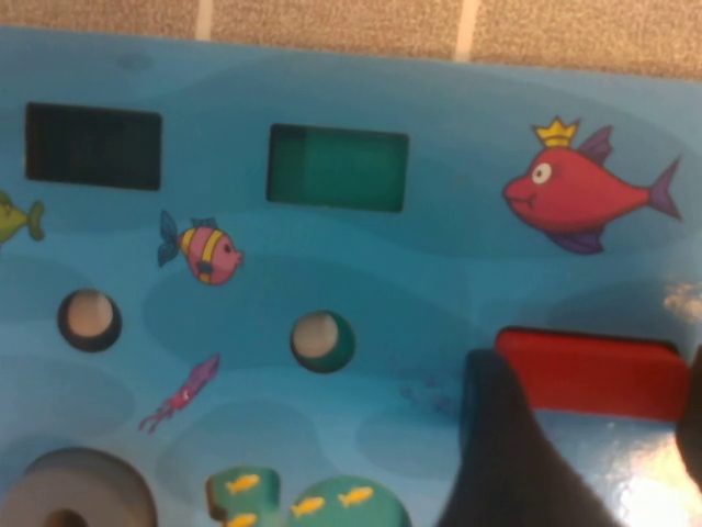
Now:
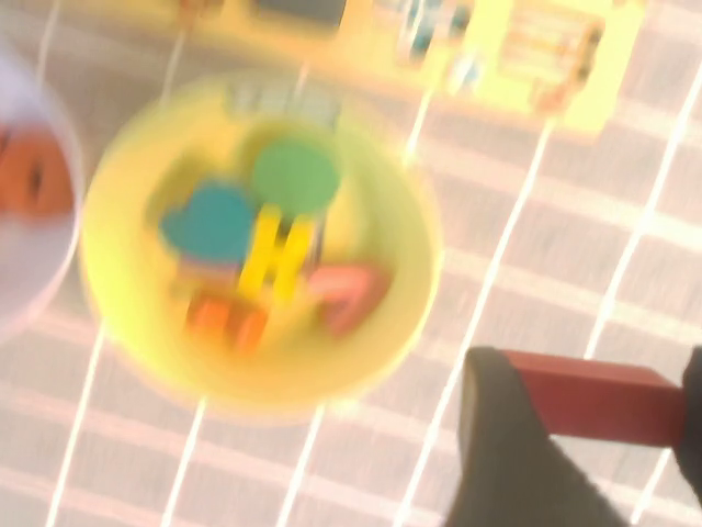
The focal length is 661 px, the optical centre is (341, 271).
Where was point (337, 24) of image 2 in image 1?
out of view
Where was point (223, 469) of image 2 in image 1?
out of view
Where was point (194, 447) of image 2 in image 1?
out of view
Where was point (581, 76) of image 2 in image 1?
out of view
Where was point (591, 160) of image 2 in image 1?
out of view
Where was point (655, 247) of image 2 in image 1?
out of view
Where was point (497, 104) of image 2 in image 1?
out of view
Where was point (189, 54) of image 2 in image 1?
out of view
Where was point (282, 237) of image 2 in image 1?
out of view
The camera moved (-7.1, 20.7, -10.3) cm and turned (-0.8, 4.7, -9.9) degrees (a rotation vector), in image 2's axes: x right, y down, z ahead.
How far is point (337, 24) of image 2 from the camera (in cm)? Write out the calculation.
In image 1: out of view, so can't triangulate
Estimated depth: about 24.8 cm
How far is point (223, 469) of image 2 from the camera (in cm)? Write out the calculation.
In image 1: out of view, so can't triangulate
Estimated depth: about 28.9 cm
